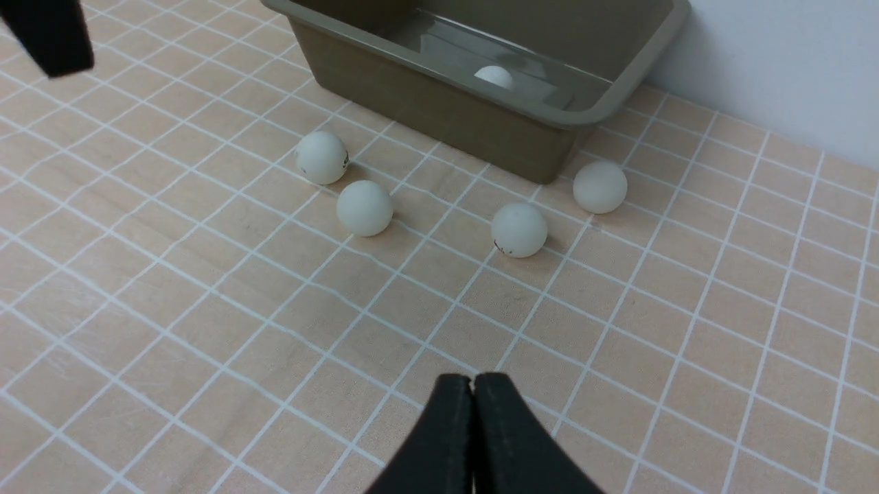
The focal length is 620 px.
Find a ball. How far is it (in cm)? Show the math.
Position in the image: (520, 230)
Edge pixels: (491, 230), (547, 230)
Size in the image = 547 − 491 = 56 px
Real size ≈ 3.9 cm
Depth = focal length × real size / size in the image = 620 × 3.9 / 56 = 43.2 cm
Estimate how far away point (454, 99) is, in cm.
46.5
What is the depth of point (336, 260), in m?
0.44
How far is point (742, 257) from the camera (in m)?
0.46
